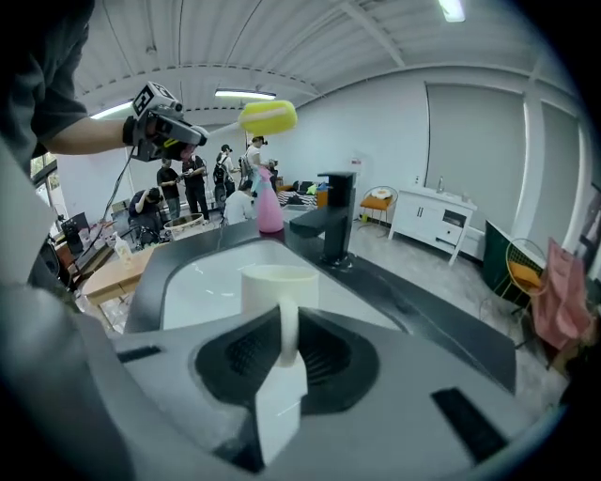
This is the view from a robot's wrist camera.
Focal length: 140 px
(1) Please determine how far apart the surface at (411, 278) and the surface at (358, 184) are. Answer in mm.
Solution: 1835 mm
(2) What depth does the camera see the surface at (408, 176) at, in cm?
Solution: 174.9 cm
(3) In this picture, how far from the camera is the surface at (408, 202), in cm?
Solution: 152.3 cm
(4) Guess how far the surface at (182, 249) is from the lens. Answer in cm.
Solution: 37.2 cm
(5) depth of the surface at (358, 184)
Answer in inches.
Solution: 92.7 in
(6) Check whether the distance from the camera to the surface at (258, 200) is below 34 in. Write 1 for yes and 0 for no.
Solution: 1
